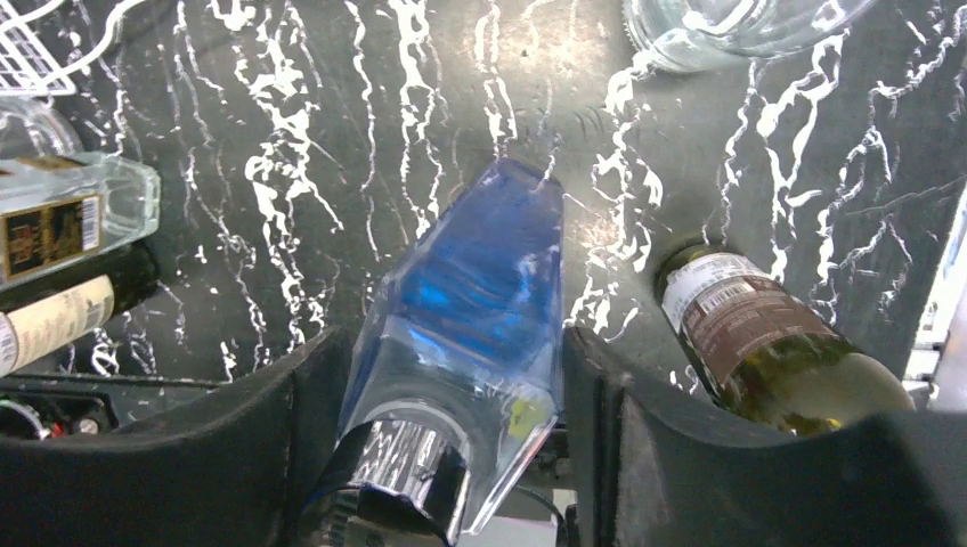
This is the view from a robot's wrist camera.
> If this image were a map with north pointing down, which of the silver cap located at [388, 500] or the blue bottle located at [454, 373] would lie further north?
the silver cap
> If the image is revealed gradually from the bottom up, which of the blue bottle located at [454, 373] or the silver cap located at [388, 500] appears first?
the silver cap
